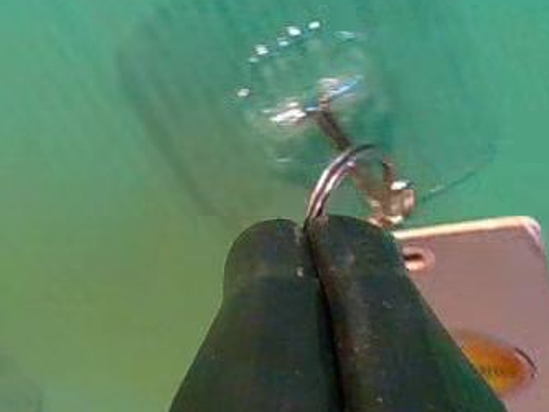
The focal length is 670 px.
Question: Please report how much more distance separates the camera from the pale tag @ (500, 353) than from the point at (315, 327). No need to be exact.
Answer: 62 millimeters

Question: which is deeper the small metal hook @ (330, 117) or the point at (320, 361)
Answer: the small metal hook @ (330, 117)

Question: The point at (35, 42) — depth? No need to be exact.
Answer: 102 millimeters

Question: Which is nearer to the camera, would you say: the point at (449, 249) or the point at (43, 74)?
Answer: the point at (43, 74)

